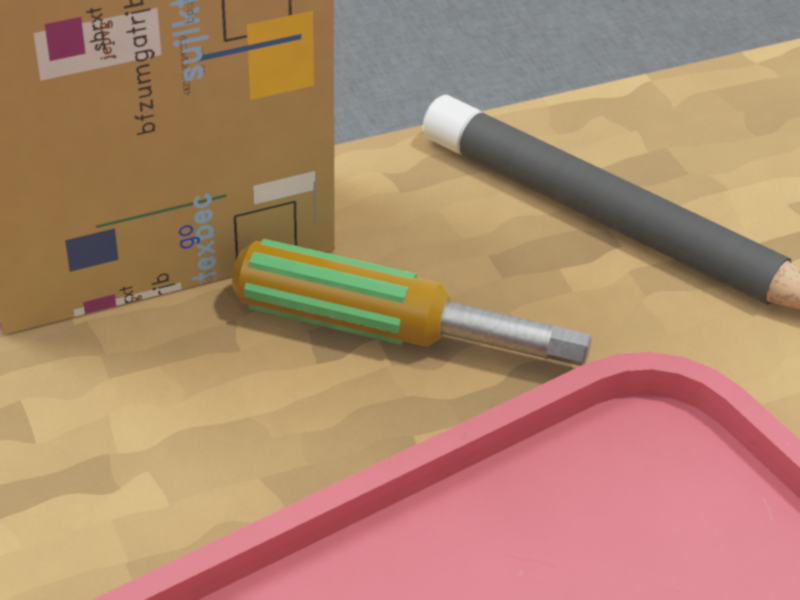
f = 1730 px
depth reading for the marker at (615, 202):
19.3 inches
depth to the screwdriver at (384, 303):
17.9 inches
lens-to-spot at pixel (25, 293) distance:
18.0 inches
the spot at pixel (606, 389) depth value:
17.5 inches
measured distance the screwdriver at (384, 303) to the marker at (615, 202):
3.2 inches
